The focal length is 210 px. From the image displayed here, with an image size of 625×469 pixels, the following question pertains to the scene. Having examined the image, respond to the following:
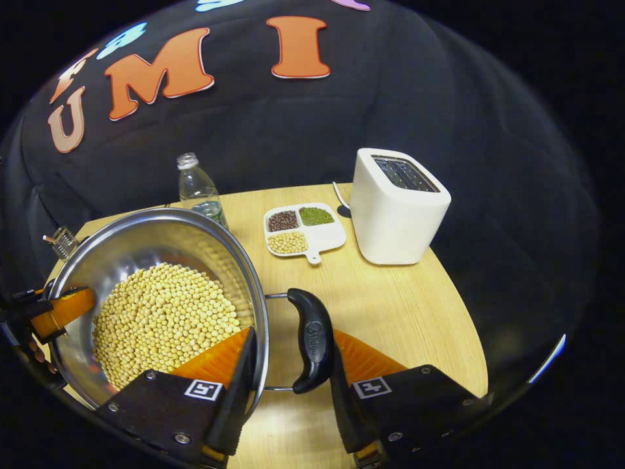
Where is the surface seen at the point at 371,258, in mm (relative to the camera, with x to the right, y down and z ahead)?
(104, 48, 355)

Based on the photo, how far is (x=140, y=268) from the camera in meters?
0.194

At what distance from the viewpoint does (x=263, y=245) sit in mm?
418

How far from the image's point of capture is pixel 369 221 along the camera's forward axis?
337 millimetres

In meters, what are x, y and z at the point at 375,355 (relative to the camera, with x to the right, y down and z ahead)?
(0.038, 0.075, 0.094)

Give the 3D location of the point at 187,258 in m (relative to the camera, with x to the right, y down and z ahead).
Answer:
(-0.141, 0.031, 0.206)

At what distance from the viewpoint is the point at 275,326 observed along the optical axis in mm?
275

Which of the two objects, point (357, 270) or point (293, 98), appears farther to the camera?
point (293, 98)

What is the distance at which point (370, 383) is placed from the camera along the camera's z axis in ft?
0.209

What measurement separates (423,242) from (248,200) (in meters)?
0.462

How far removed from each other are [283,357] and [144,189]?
0.719m

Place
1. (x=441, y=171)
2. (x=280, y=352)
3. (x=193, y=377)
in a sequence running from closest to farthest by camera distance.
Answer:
(x=193, y=377) → (x=280, y=352) → (x=441, y=171)

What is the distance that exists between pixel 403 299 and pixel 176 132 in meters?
0.740

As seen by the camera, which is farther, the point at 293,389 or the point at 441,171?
the point at 441,171

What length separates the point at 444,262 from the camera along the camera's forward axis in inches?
28.35

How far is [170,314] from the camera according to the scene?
0.545 ft

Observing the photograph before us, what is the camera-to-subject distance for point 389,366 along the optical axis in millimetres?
81

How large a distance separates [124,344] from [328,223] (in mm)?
441

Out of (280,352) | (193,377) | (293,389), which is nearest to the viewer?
(193,377)

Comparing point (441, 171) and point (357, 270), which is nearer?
point (357, 270)

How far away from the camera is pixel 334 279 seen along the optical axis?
346 mm

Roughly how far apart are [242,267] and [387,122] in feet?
2.217

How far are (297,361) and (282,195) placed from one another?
0.481 meters
